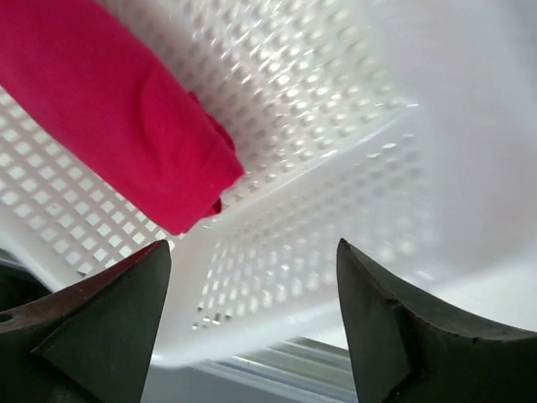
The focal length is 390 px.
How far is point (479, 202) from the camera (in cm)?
24.4
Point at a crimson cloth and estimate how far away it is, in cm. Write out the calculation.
Pixel: (101, 93)
Opposite edges: (45, 129), (131, 34)
Span in pixels = sqrt((131 - 45)^2 + (129 - 34)^2) = 128 px
Actual span ≈ 7.6 cm
Depth = focal length * actual span / span in pixels = 390 * 7.6 / 128 = 23.2 cm
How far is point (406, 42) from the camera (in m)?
0.209
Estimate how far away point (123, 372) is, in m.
0.104
